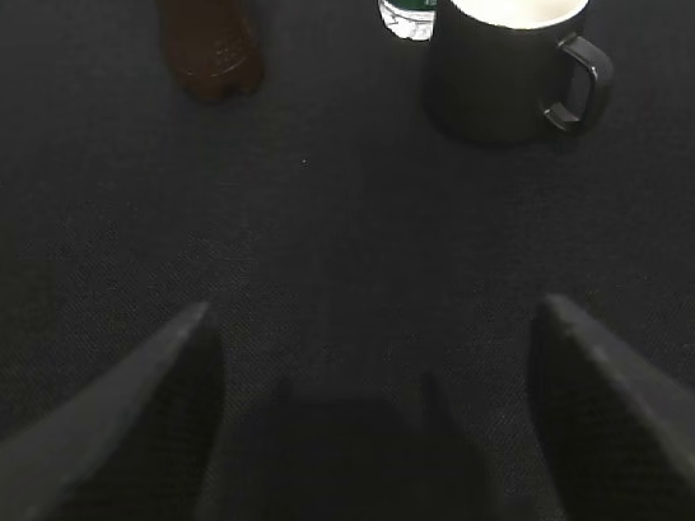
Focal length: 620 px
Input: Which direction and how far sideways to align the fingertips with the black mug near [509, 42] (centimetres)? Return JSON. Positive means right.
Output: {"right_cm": 7.5}
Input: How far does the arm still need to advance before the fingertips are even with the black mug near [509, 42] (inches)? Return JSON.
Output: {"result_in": 9.6}
